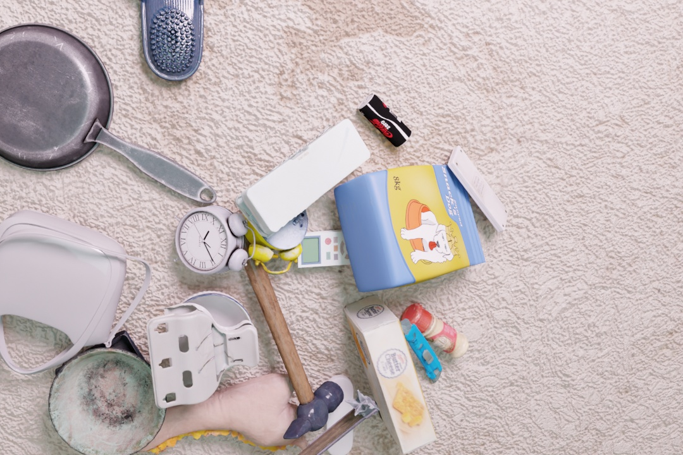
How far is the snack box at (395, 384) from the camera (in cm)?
86.1
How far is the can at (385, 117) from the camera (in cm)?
81.8
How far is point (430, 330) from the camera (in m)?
0.872
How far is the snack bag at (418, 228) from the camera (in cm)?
81.1
